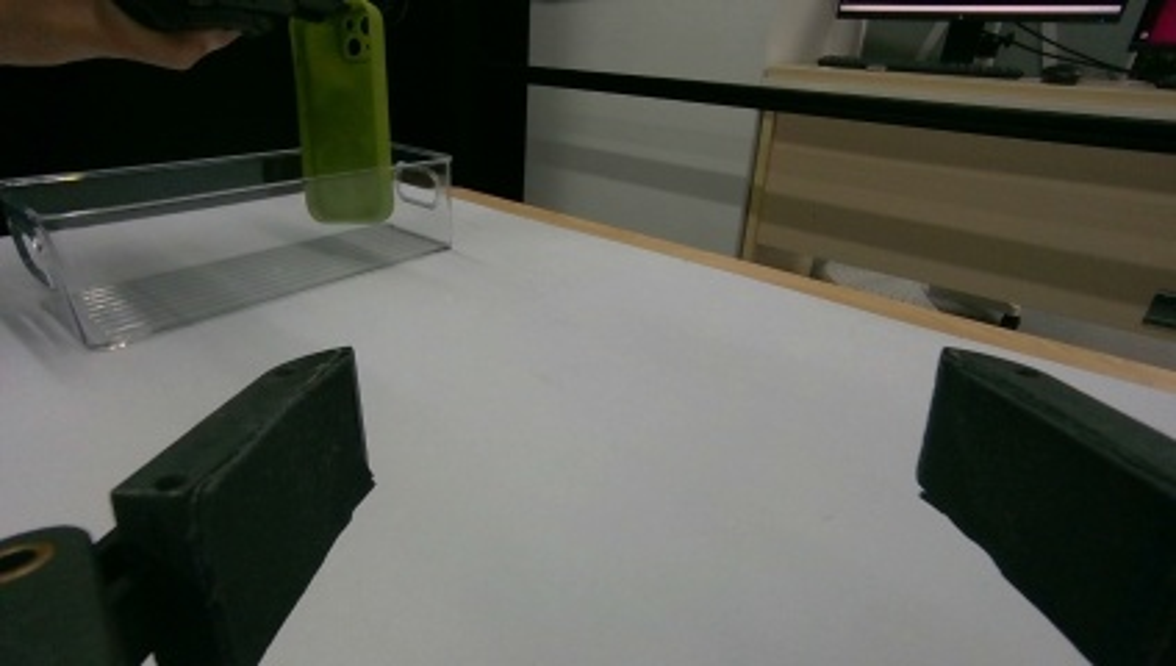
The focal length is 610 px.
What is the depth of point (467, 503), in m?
0.230
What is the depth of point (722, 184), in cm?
153.6
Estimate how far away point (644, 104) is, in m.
1.599
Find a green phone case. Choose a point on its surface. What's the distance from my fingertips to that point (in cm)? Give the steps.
Where the fingertips would meet: at (634, 368), depth ≈ 11.2 cm
Green phone case: at (339, 76), depth ≈ 43.1 cm
Ahead = object depth - fingertip depth = 43.1 - 11.2 = 31.9 cm
Right of the fingertips ≈ -18.6 cm
Down from the fingertips ≈ -19.1 cm
Straight-line distance = √(ahead² + right² + down²) = √(31.9² + (-18.6)² + (-19.1)²) = 41.6 cm
